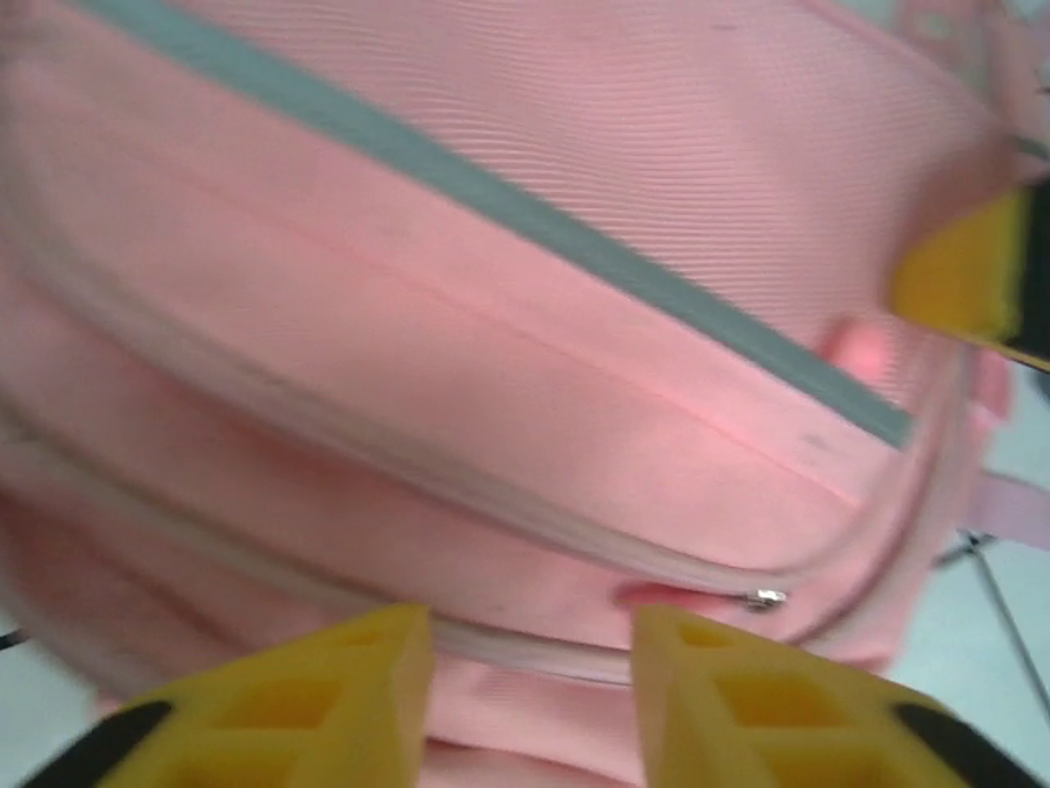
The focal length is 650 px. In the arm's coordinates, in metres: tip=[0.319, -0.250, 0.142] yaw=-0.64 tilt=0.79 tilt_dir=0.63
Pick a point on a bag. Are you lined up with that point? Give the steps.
Bag: pixel (471, 311)
Where the gripper would land if lowered vertically: (475, 620)
Offset right in the picture ≈ -0.006 m
Offset up in the picture ≈ 0.058 m
Picture right, in the arm's axes = (cos(yaw), sin(yaw)) = (cos(-0.64), sin(-0.64)) = (0.802, -0.597)
Picture up, in the arm's axes = (-sin(yaw), cos(yaw)) = (0.597, 0.802)
Move = offset right × picture right + offset up × picture up = -0.006 × (0.802, -0.597) + 0.058 × (0.597, 0.802) = (0.030, 0.050) m
New position = tip + move = (0.319, -0.250) + (0.030, 0.050) = (0.349, -0.200) m
Distance to move = √(0.030² + 0.050²) = 0.058 m
Lined up (within 0.02 m)? 0.058 ≥ 0.02, so no
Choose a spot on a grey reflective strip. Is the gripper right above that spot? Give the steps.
Grey reflective strip: pixel (187, 40)
Where the gripper would land if lowered vertically: (475, 620)
Offset right in the picture ≈ -0.063 m
Offset up in the picture ≈ 0.104 m
Picture right, in the arm's axes = (cos(yaw), sin(yaw)) = (cos(-0.64), sin(-0.64)) = (0.802, -0.597)
Picture up, in the arm's axes = (-sin(yaw), cos(yaw)) = (0.597, 0.802)
Move = offset right × picture right + offset up × picture up = -0.063 × (0.802, -0.597) + 0.104 × (0.597, 0.802) = (0.012, 0.121) m
New position = tip + move = (0.319, -0.250) + (0.012, 0.121) = (0.331, -0.129) m
Distance to move = √(0.012² + 0.121²) = 0.122 m
Lined up (within 0.02 m)? 0.122 ≥ 0.02, so no
